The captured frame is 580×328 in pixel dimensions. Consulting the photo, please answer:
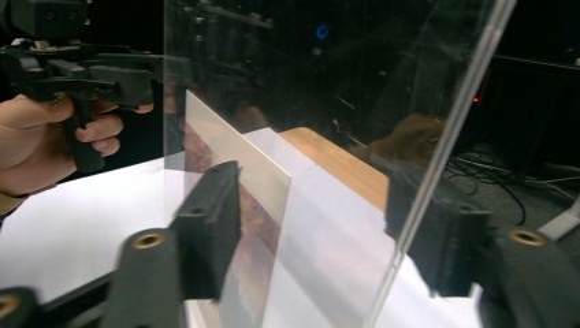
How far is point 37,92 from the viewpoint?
202 millimetres

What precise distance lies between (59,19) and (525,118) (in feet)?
6.195

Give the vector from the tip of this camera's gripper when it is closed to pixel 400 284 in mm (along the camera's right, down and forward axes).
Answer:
(119, 134, 229)

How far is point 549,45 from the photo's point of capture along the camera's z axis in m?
1.431

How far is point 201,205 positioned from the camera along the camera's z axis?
0.075 metres

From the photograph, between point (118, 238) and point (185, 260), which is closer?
point (185, 260)

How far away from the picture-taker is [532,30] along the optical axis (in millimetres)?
1492

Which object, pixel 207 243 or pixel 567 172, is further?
pixel 567 172

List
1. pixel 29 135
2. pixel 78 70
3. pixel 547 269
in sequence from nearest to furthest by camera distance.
pixel 547 269 → pixel 78 70 → pixel 29 135

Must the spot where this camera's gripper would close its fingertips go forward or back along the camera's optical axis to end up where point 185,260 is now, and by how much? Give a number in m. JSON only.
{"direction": "back", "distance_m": 0.041}

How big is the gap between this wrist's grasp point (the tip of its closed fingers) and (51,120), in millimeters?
236

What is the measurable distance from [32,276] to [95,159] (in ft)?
0.705

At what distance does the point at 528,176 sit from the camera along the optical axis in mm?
1604

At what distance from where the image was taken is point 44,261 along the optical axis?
383 millimetres

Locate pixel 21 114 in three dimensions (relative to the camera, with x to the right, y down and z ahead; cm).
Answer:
(-20.4, -3.8, 22.5)

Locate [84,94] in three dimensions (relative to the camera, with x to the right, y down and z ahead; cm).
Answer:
(-14.8, -5.0, 21.2)

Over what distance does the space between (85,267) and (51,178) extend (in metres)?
0.154

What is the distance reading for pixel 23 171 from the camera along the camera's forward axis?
264 mm

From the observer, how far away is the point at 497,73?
1633 millimetres

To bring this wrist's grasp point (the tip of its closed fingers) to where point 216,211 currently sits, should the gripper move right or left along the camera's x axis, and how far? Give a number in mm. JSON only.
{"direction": "left", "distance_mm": 27}

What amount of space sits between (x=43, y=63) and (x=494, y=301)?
29.3cm

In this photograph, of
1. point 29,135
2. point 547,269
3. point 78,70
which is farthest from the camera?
point 29,135

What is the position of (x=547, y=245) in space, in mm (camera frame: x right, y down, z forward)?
(55, 18, 63)

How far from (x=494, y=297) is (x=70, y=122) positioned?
1.010 feet

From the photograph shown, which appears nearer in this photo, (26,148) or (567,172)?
(26,148)

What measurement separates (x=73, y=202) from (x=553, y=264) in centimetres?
58.7

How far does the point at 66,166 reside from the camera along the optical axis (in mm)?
282
